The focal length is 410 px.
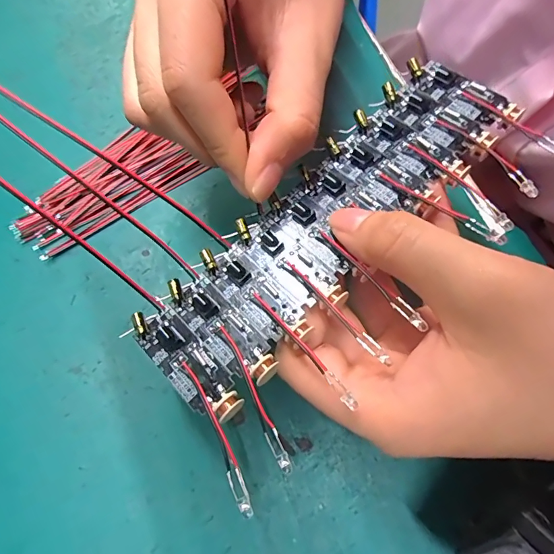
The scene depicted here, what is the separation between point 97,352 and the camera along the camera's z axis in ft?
0.60

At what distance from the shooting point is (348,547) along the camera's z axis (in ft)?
0.51

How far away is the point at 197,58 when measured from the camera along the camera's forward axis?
119mm

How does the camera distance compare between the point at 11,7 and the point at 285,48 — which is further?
the point at 11,7

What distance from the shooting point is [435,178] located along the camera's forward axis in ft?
0.48

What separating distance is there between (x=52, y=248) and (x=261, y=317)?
12.2 centimetres

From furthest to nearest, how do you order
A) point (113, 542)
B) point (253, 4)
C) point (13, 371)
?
point (13, 371) > point (113, 542) > point (253, 4)

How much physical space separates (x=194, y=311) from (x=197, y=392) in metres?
0.03

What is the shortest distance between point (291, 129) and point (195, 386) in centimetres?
8.7

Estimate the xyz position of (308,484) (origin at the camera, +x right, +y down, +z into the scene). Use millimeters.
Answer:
(12, 82, 163)

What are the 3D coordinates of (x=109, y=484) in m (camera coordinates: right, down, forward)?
(-0.066, 0.082, 0.162)

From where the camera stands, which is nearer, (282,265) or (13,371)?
(282,265)

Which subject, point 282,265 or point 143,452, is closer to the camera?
point 282,265

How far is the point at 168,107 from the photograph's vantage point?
13.5 cm

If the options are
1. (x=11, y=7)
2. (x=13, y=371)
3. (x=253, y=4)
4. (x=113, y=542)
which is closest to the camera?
(x=253, y=4)

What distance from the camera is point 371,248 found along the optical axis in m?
0.12

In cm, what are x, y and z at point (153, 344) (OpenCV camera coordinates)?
(-4.1, 2.2, 13.7)

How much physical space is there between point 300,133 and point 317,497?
0.14 metres

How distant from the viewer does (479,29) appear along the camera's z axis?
0.20 meters

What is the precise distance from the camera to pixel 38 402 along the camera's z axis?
6.82 inches

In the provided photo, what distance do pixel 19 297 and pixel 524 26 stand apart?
10.23 inches

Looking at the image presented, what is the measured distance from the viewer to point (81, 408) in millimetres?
173

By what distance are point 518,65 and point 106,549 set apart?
272mm
